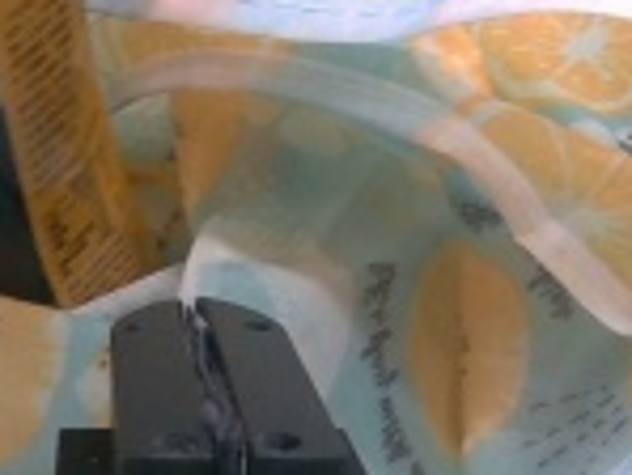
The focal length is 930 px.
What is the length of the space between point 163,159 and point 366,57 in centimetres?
4.7

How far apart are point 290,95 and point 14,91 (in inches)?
1.97

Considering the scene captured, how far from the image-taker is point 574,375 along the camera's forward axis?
17.0 cm

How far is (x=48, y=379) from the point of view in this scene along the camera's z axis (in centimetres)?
14.8

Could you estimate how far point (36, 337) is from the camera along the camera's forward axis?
148 mm

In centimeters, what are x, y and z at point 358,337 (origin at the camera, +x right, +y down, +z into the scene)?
(0.7, 1.8, 16.9)

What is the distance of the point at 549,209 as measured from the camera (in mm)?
160

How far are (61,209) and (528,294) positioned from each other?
3.22 inches

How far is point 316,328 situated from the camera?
16.4cm

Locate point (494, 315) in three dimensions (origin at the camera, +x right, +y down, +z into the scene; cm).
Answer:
(3.0, 1.4, 17.2)

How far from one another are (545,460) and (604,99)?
0.199 feet

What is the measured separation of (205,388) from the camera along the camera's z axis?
92 millimetres

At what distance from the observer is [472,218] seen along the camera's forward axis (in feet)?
0.57

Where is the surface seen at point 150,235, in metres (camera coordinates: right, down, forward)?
(-0.033, -0.001, 0.185)

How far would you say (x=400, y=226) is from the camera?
174 millimetres

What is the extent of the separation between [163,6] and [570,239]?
0.08 metres

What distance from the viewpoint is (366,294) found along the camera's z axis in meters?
0.17
